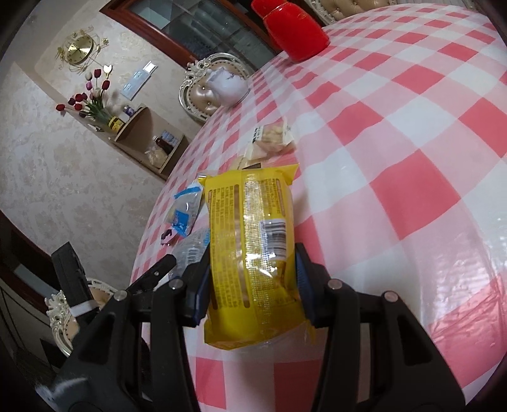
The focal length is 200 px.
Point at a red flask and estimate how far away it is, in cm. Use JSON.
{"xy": [312, 42], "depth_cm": 38.9}
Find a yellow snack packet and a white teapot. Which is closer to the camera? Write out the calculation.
Yellow snack packet: at (254, 305), depth ≈ 9.4 cm
White teapot: at (229, 87), depth ≈ 59.4 cm
Comparison: 9.4 < 59.4
Answer: yellow snack packet
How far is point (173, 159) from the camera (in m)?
1.22
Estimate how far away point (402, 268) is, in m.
0.09
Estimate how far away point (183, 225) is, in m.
0.34
